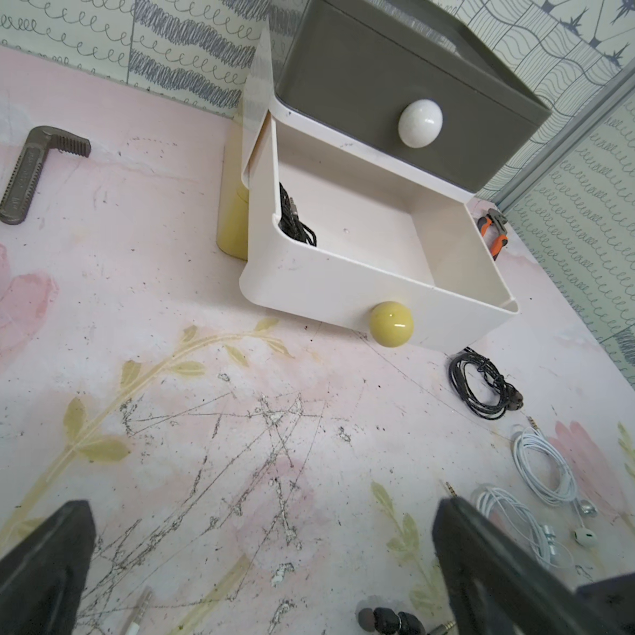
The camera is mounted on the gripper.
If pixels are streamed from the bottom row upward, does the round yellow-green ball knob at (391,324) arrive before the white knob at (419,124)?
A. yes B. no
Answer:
A
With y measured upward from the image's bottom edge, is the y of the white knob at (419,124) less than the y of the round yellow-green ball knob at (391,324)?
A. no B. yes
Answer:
A
